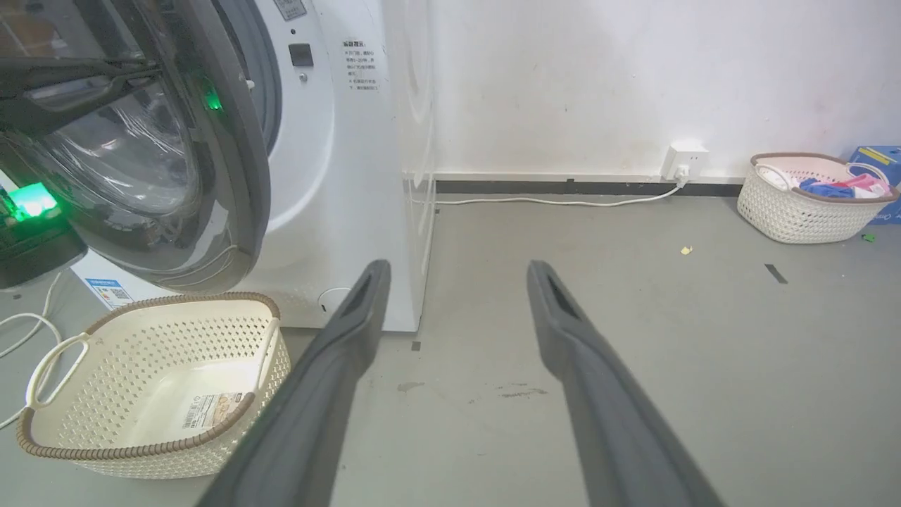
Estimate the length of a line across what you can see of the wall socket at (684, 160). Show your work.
True span ≈ 11.3 cm
Endpoints: (665, 160), (708, 161)
Apparent span = sqrt((708 - 665)^2 + (161 - 160)^2) = 43 px
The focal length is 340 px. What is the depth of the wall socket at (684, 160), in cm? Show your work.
Depth = focal length * true span / apparent span = 340 * 11.3 / 43 = 89.3 cm
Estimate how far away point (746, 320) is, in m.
0.667
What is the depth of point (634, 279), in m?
0.763
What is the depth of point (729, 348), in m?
0.620
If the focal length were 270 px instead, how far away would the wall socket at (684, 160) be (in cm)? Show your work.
Depth = focal length * true span / apparent span = 270 * 11.3 / 43 = 71.0 cm
